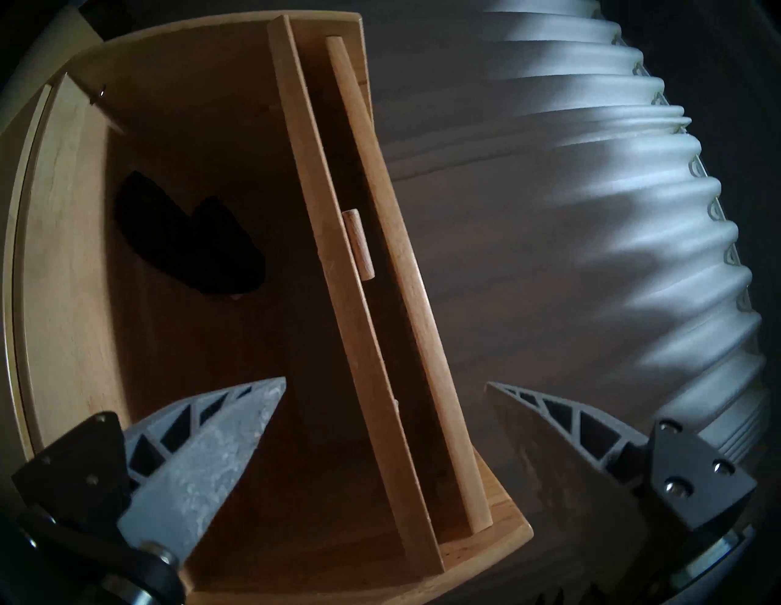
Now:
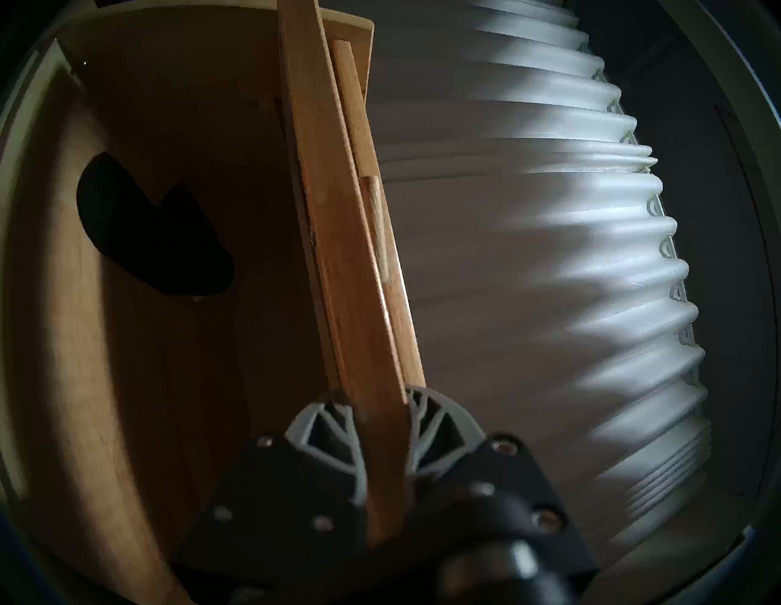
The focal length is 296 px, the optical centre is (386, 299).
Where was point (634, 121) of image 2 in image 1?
[661, 82]
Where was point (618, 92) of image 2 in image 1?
[640, 54]
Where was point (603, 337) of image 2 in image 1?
[661, 310]
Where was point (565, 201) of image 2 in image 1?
[604, 170]
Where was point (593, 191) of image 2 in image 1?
[631, 157]
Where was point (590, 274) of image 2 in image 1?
[640, 245]
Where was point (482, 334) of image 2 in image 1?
[531, 318]
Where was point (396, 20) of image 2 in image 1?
[404, 15]
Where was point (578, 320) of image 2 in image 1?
[633, 294]
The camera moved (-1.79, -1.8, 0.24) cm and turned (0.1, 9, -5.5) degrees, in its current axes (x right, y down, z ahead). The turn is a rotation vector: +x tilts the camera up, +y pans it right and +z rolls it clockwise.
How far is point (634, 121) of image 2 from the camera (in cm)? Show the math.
Match in image 1: (661, 82)
Lens distortion: too large to triangulate
Depth by eye: about 140.2 cm
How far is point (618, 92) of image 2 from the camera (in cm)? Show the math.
Match in image 1: (640, 54)
Lens distortion: too large to triangulate
Depth by eye: about 143.5 cm
